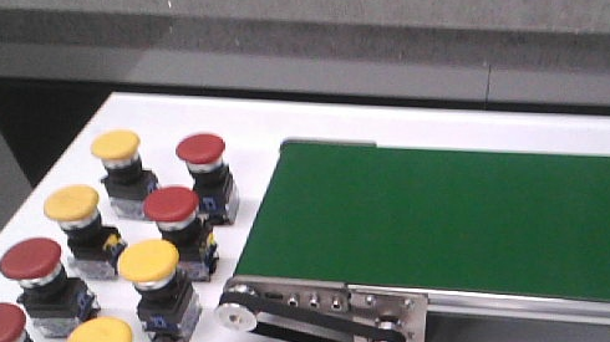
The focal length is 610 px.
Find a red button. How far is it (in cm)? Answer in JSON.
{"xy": [32, 259], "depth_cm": 40.3}
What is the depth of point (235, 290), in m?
0.386
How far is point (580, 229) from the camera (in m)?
0.416
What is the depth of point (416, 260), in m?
0.401
